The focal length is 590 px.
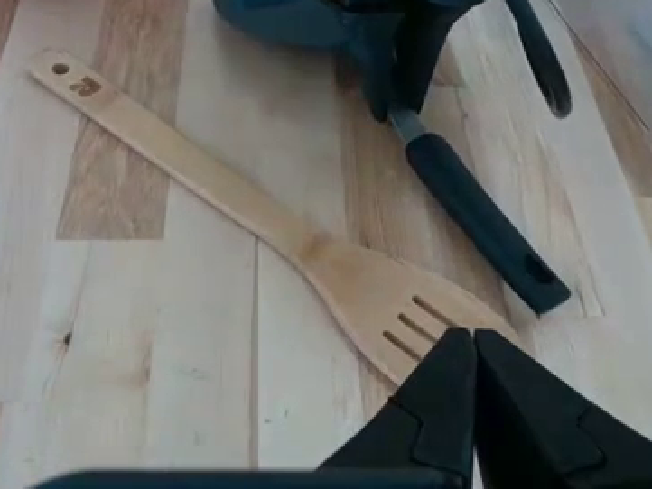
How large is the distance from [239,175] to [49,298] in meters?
0.104

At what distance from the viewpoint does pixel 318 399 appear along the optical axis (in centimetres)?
25.6

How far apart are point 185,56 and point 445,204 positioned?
176 mm

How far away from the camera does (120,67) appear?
13.76 inches

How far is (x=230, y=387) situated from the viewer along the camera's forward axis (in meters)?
0.257

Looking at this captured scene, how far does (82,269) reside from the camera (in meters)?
0.282

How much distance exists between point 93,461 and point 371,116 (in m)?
0.224

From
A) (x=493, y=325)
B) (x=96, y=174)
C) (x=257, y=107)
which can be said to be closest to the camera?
(x=493, y=325)

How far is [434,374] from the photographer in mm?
80

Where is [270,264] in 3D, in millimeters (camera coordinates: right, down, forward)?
(-25, 10, 289)

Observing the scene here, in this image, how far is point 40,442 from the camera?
0.792ft

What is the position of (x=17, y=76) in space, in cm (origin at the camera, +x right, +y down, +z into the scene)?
(-16.1, -8.9, 33.9)

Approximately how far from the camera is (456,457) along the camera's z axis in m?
0.059

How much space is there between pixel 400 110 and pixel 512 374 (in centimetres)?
27.3

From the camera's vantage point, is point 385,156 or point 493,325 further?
point 385,156

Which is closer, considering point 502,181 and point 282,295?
point 282,295

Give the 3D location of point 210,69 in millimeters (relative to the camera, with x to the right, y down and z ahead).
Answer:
(-65, -101, 355)

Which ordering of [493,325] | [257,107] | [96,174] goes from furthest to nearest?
1. [257,107]
2. [96,174]
3. [493,325]

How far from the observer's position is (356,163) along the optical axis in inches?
12.89

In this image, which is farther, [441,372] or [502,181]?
[502,181]

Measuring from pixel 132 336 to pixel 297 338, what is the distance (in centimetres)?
6.9

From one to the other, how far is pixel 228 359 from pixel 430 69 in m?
0.185

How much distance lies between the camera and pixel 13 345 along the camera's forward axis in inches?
10.28
